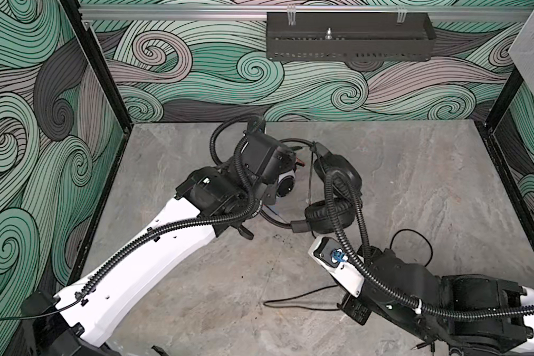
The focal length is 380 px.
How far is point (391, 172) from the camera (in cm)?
113.0
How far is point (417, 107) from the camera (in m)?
1.26
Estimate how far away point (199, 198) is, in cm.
49.2
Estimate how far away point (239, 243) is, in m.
0.97
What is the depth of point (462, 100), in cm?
124.3
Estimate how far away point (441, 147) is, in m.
1.21
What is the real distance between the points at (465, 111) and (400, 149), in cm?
28.5
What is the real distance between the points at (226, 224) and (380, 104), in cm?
85.6
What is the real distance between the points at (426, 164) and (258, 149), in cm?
76.4
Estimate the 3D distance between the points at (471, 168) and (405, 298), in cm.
85.9
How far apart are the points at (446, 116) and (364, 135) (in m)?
0.30
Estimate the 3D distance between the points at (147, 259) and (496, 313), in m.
0.40
